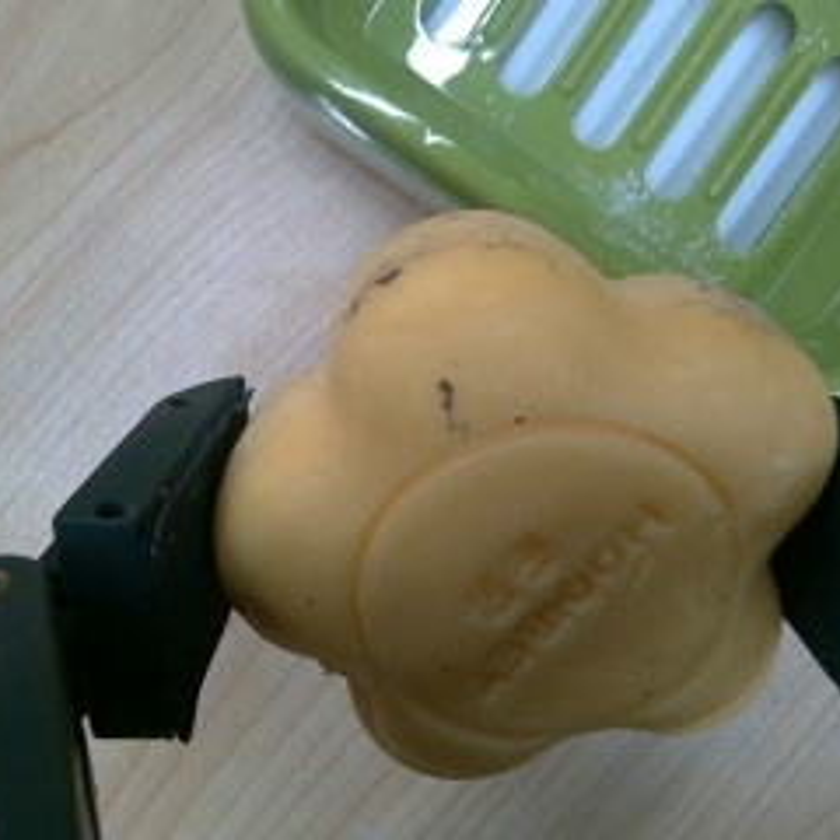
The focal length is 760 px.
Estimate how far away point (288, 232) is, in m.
0.15
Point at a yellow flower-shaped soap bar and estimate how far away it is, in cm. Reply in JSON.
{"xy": [516, 495], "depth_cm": 6.5}
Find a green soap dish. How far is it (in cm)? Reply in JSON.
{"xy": [799, 148], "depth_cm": 14.3}
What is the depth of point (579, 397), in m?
0.06
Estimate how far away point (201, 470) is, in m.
0.08
